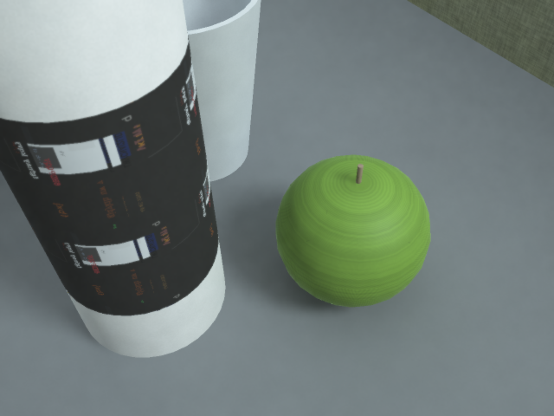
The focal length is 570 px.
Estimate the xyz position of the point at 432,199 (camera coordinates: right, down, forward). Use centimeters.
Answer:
(9.4, -0.5, 34.1)

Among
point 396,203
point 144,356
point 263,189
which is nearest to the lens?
point 396,203

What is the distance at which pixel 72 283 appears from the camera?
0.24 metres

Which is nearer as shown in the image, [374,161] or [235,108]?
[374,161]

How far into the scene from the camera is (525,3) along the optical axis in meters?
0.52

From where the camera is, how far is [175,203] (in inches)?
8.30

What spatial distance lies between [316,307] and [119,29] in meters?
0.18

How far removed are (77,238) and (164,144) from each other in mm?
50

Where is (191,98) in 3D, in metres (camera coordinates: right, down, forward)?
(-0.030, -0.038, 0.198)

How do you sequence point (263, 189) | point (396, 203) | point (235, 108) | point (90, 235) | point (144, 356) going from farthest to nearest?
1. point (263, 189)
2. point (235, 108)
3. point (144, 356)
4. point (396, 203)
5. point (90, 235)

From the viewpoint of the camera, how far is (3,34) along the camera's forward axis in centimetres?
14.2

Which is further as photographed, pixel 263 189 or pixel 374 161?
pixel 263 189

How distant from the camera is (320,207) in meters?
0.25

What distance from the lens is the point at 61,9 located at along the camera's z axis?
0.14 metres

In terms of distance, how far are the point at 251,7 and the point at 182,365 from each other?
17.7cm

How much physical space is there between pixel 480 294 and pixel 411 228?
75 millimetres

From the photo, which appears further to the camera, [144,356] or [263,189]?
[263,189]

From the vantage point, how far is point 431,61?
17.02 inches

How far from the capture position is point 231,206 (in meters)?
0.34

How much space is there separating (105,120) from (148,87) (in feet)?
0.05

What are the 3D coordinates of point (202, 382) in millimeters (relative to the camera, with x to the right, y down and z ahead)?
(-35, 83, 269)

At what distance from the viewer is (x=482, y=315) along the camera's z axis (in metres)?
0.29

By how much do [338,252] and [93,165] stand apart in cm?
11.4
